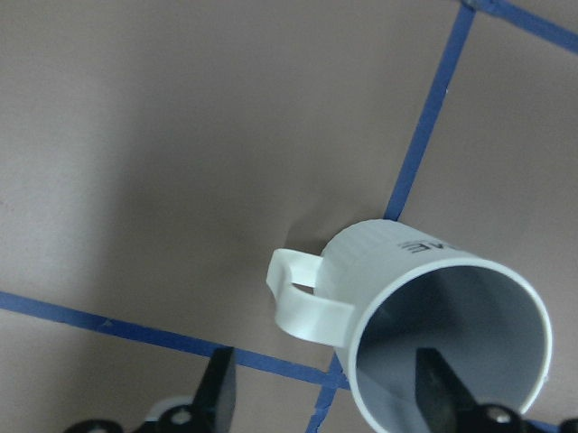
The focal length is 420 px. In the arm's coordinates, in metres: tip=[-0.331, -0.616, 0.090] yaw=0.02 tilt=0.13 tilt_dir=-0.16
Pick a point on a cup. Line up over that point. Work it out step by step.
Cup: at (368, 308)
Spot straight below the gripper: (294, 295)
Offset right in the picture ≈ 0.015 m
Offset up in the picture ≈ 0.025 m (measured parallel to the ground, though from here the point appears below the landing spot)
Picture right, in the arm's axes = (cos(yaw), sin(yaw)) = (cos(0.02), sin(0.02)) = (1.000, 0.020)
Picture up, in the arm's axes = (-sin(yaw), cos(yaw)) = (-0.020, 1.000)
Move = offset right × picture right + offset up × picture up = 0.015 × (1.000, 0.020) + 0.025 × (-0.020, 1.000) = (0.014, 0.025) m
New position = tip + move = (-0.331, -0.616) + (0.014, 0.025) = (-0.317, -0.591) m
Distance to move = √(0.014² + 0.025²) = 0.029 m
Lined up before the move (within 0.02 m)? 0.029 ≥ 0.02, so no
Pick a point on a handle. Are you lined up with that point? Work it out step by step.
Handle: at (316, 319)
Spot straight below the gripper: (294, 295)
Offset right in the picture ≈ -0.002 m
Offset up in the picture ≈ 0.018 m (measured parallel to the ground, though from here the point appears below the landing spot)
Picture right, in the arm's axes = (cos(yaw), sin(yaw)) = (cos(0.02), sin(0.02)) = (1.000, 0.020)
Picture up, in the arm's axes = (-sin(yaw), cos(yaw)) = (-0.020, 1.000)
Move = offset right × picture right + offset up × picture up = -0.002 × (1.000, 0.020) + 0.018 × (-0.020, 1.000) = (-0.002, 0.018) m
New position = tip + move = (-0.331, -0.616) + (-0.002, 0.018) = (-0.333, -0.598) m
Distance to move = √((-0.002)² + 0.018²) = 0.018 m
Lined up (within 0.02 m)? 0.018 < 0.02, so yes
